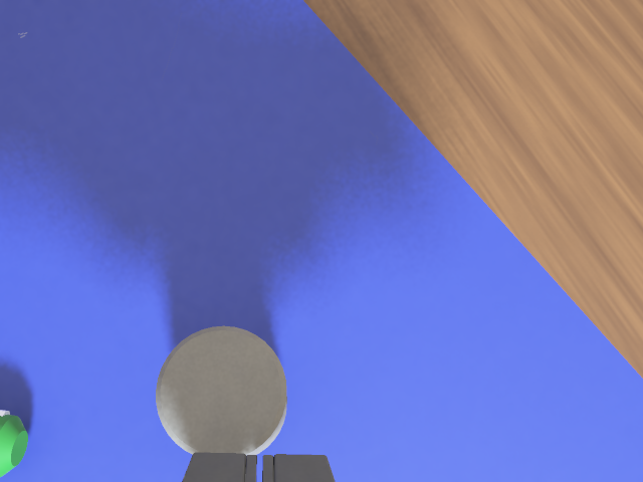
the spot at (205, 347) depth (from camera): 5.1 inches
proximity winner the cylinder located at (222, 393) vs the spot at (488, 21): The cylinder located at (222, 393)
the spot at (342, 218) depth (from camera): 6.9 inches
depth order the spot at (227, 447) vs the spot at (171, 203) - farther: The spot at (171, 203)
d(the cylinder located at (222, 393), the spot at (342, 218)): 2.6 inches
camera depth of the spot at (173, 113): 7.3 inches
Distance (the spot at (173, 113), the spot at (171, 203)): 1.2 inches
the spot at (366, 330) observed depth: 6.5 inches
